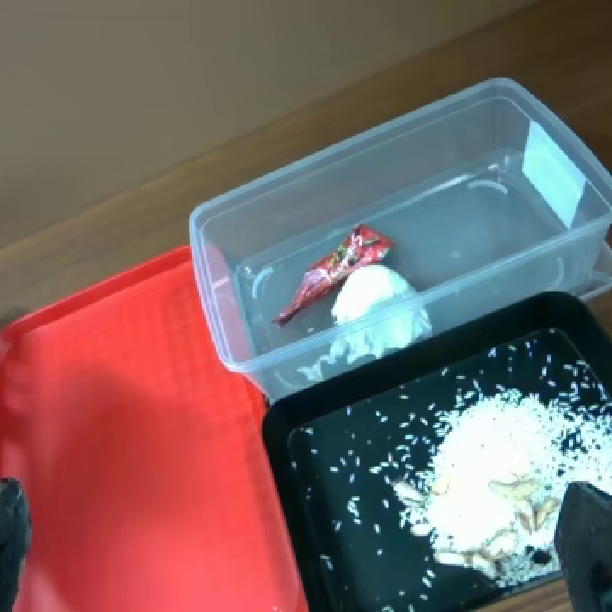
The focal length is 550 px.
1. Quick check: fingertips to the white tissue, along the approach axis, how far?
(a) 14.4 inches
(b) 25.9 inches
a
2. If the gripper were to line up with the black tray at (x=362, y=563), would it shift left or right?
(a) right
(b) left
a
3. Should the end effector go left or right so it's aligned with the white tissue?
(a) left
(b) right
b
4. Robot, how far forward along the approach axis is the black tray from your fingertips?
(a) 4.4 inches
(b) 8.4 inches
b
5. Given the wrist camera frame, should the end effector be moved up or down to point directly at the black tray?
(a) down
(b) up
a
